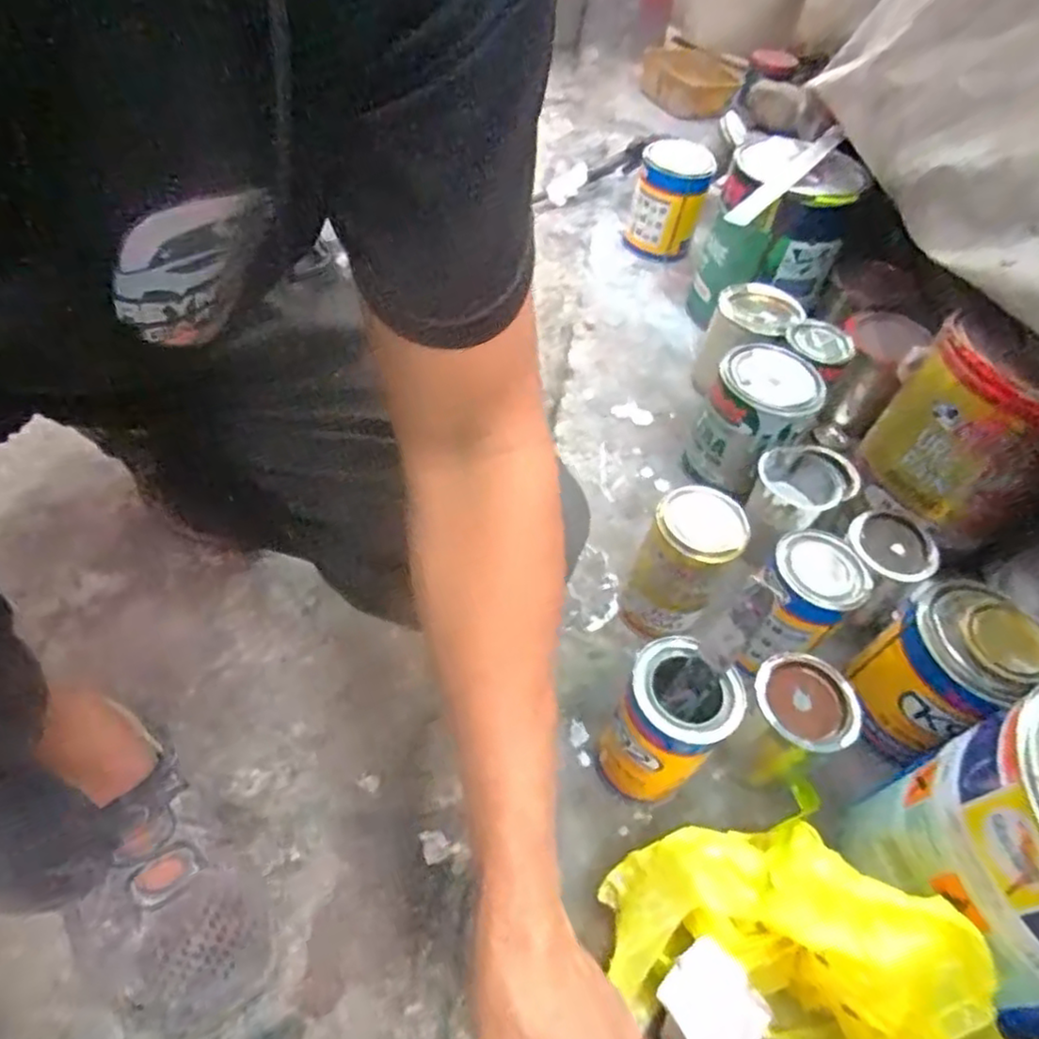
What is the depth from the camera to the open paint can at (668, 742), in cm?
48.7
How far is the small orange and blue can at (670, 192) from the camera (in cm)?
100.8
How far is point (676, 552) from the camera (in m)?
0.544
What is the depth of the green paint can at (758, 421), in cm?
69.9
